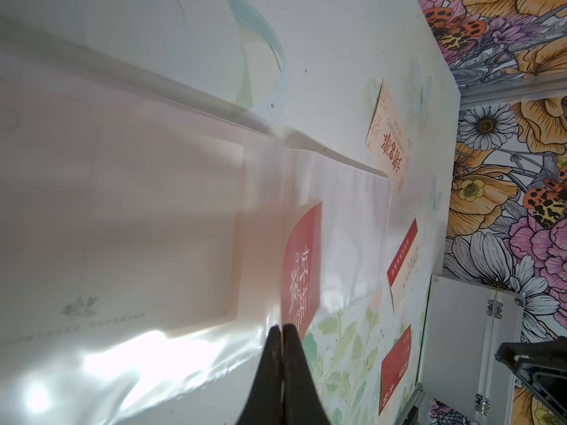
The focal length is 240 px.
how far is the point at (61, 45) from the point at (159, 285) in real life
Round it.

Approx. 10 cm

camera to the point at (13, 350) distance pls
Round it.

Approx. 9 cm

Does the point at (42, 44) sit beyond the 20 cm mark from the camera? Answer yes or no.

No

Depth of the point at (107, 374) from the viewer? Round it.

Approx. 11 cm

